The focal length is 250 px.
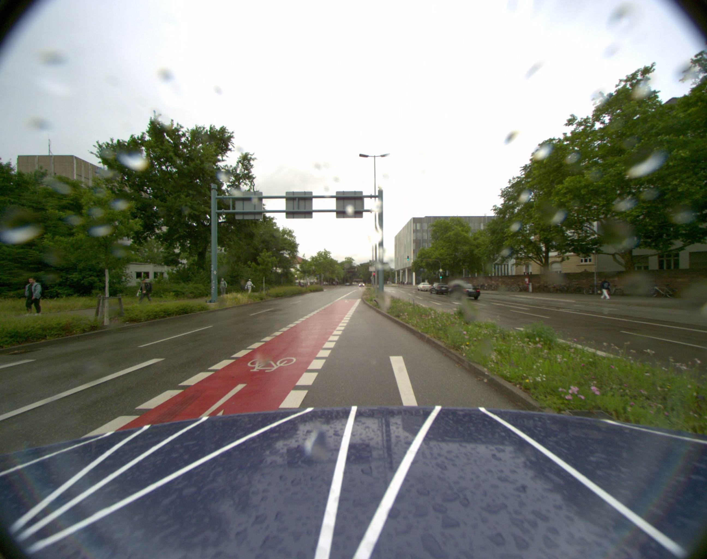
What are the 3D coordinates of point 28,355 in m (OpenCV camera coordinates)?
(-8.56, 1.91, 6.52)

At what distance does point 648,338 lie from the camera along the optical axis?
285 inches

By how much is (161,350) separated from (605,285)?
27488 mm

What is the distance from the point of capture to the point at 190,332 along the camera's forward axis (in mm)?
9071

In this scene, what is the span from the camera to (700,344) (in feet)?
22.0

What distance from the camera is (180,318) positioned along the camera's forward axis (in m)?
11.9

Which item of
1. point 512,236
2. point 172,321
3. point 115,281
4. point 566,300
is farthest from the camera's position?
point 512,236

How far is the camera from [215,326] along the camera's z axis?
9.88 m

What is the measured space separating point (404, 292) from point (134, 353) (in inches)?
1228

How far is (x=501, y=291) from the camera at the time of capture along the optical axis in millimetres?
34727

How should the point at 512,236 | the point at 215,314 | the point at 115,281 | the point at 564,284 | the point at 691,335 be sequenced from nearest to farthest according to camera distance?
the point at 691,335
the point at 215,314
the point at 115,281
the point at 512,236
the point at 564,284

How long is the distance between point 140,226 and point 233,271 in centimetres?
1931

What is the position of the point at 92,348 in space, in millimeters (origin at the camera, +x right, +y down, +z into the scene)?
(-7390, 1863, 7004)

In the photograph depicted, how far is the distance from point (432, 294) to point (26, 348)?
30.5m

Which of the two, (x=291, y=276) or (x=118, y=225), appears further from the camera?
(x=291, y=276)

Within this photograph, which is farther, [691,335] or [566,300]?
[566,300]

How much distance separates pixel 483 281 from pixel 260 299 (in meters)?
35.2

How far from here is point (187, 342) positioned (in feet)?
24.4

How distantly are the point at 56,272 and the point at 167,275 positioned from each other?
2382 centimetres

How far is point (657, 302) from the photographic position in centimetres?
1685

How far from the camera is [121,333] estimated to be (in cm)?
898

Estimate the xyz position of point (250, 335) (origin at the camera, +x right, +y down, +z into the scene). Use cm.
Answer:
(-345, 175, 819)

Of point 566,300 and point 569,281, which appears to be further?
point 569,281
